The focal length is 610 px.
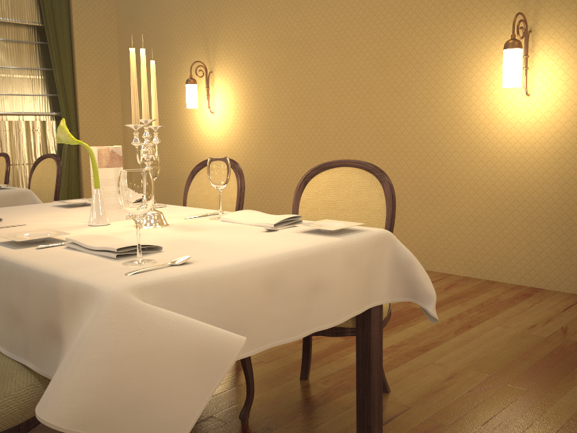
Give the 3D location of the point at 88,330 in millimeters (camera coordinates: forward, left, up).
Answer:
(1216, 401, -229)

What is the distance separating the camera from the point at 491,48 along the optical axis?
410cm

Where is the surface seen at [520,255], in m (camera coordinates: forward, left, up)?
(4.13, -1.59, -0.27)

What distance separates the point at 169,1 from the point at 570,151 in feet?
14.6

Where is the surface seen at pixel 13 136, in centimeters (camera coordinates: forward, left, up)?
(663, 301, 88)

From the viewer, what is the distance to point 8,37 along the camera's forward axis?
21.5 feet

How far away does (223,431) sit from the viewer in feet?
7.19

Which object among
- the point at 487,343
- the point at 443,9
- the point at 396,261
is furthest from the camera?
the point at 443,9

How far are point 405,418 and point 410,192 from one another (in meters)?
2.63

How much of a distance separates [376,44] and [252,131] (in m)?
1.58

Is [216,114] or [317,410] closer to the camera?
[317,410]

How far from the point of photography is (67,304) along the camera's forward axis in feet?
4.45

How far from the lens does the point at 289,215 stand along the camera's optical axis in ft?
6.81

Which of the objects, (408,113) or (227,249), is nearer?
(227,249)

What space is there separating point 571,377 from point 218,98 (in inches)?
173

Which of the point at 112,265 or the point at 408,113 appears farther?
the point at 408,113

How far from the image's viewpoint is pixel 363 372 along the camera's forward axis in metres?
1.99

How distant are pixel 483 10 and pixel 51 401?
3.86 metres

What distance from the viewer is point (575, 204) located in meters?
3.84

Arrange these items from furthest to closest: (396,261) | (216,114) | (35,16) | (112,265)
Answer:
(35,16) > (216,114) > (396,261) > (112,265)

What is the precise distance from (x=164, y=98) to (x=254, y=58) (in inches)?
58.3

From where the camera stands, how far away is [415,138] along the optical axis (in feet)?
15.1

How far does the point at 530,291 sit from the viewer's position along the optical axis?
397 centimetres
